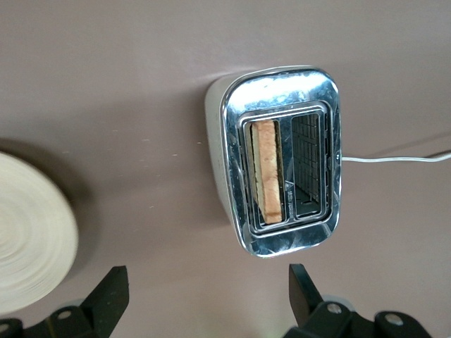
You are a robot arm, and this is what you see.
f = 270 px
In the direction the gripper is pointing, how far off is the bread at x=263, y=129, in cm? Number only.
16.7
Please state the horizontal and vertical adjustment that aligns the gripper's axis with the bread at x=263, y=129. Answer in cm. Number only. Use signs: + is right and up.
(+5.5, +8.8)
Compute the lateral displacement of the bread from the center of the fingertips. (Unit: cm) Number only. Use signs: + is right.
+5.5
